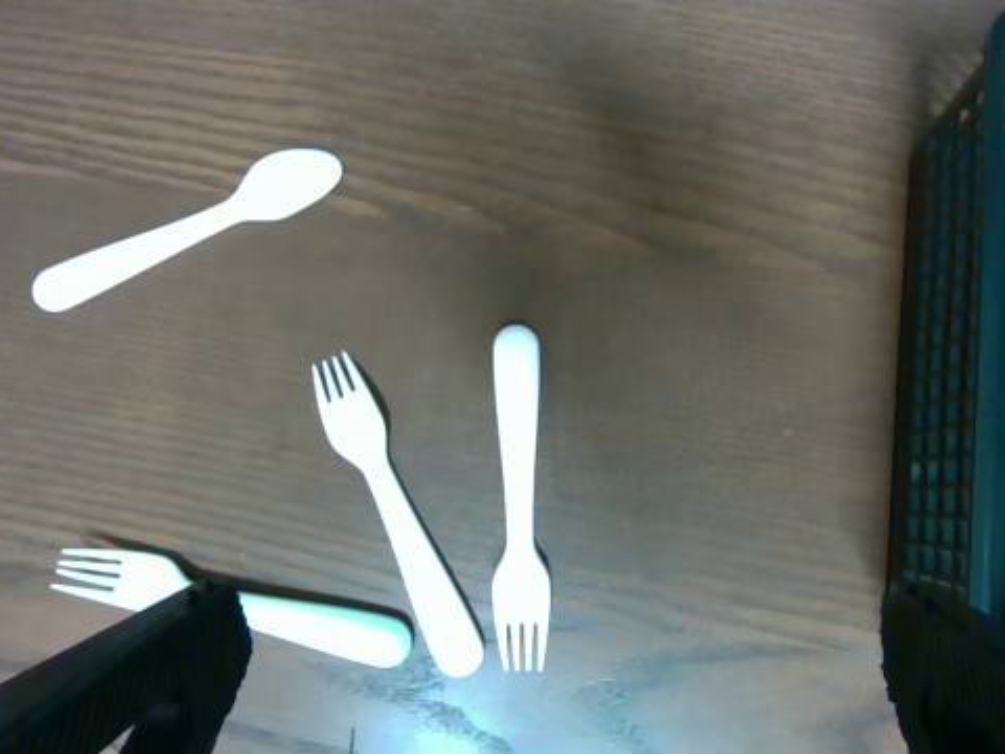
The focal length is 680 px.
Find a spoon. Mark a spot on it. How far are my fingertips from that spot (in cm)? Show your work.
Where the fingertips would meet: pixel (546, 618), depth ~ 9.5 cm
Spoon: pixel (289, 179), depth ~ 34.0 cm
Ahead = object depth - fingertip depth = 34.0 - 9.5 = 24.5 cm
Right of the fingertips ~ -13.1 cm
Down from the fingertips ~ -13.4 cm
Distance = sqrt(ahead**2 + right**2 + down**2) = sqrt(24.5**2 + (-13.1)**2 + (-13.4)**2) = 30.8 cm
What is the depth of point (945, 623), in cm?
8.0
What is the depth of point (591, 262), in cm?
33.9
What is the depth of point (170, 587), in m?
0.307
